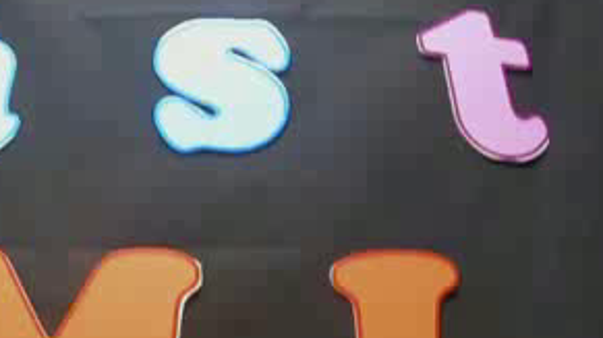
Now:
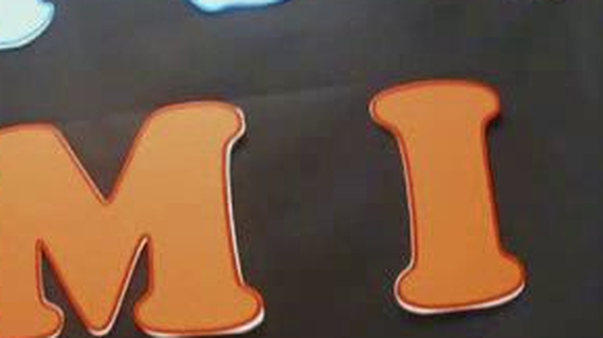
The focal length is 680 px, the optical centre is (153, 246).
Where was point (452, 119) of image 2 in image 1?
[410, 290]
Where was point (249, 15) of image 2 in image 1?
[220, 160]
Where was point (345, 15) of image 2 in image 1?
[316, 171]
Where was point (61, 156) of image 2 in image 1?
[7, 285]
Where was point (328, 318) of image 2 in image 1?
out of view
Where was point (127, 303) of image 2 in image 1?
out of view
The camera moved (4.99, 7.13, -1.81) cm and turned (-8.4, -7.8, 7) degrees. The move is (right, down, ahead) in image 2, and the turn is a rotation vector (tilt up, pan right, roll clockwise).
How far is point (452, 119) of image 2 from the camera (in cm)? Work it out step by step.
In image 1: (410, 290)
Lens distortion: too large to triangulate
Depth ≈ 71.5 cm
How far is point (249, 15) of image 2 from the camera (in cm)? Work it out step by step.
In image 1: (220, 160)
Lens distortion: too large to triangulate
Depth ≈ 80.3 cm
